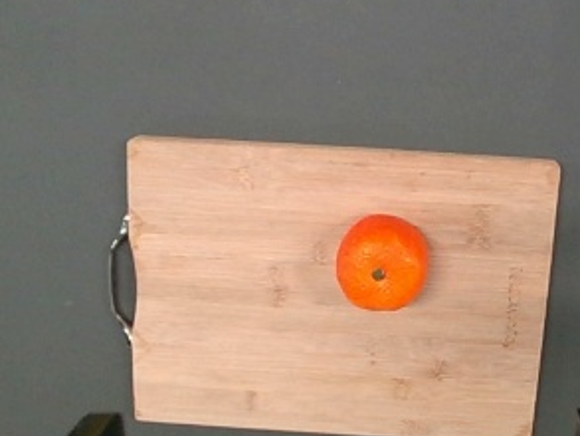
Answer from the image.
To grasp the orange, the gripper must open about 0.066 m.
